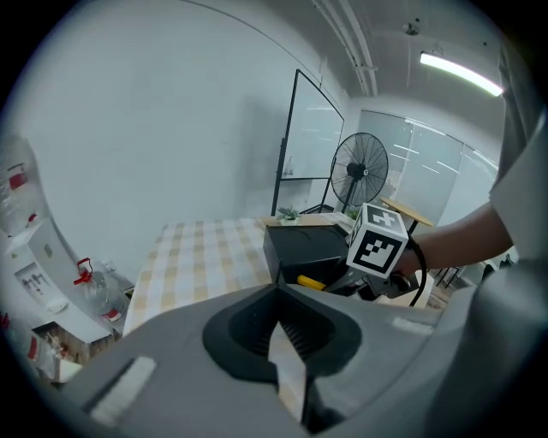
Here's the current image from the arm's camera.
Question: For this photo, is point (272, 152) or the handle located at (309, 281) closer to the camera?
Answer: The nearer one is the handle located at (309, 281).

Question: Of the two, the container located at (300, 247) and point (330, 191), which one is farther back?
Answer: It's point (330, 191).

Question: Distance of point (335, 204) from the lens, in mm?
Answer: About 2749mm.

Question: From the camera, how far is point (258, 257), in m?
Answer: Its depth is about 0.345m.

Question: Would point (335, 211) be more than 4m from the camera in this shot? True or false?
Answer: false

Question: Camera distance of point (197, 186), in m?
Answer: The depth is 0.811m.

